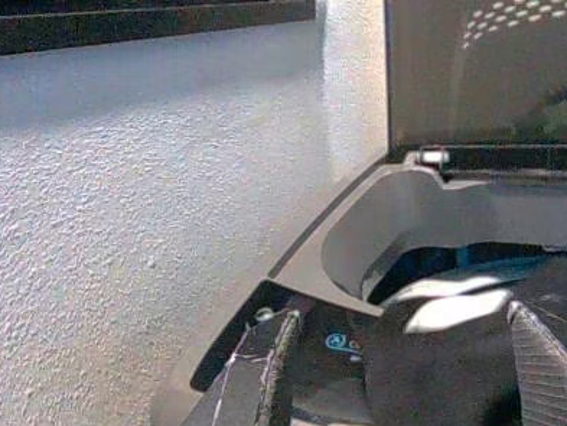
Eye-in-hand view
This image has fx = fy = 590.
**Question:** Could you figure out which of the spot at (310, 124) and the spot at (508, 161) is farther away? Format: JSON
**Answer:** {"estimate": "spot at (310, 124)"}

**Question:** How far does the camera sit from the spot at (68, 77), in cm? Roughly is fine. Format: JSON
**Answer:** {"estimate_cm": 46}

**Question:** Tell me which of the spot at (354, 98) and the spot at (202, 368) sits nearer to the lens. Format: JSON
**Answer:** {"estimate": "spot at (202, 368)"}

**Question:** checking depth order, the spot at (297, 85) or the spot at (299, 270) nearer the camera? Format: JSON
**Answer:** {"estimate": "spot at (299, 270)"}

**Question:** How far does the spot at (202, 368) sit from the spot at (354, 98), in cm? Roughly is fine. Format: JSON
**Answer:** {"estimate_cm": 55}

